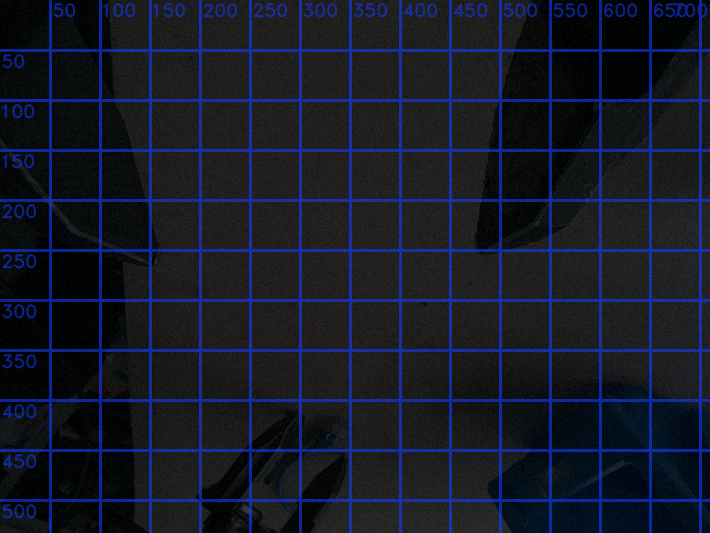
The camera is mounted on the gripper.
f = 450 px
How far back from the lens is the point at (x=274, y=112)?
about 6.8 inches
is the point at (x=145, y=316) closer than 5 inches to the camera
no
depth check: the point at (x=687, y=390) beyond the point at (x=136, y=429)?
no
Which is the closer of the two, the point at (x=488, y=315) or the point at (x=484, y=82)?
the point at (x=484, y=82)
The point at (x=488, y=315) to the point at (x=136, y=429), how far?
about 12.6 inches
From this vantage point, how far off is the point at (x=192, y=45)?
about 6.3 inches
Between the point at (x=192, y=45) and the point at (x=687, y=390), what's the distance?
about 11.0 inches
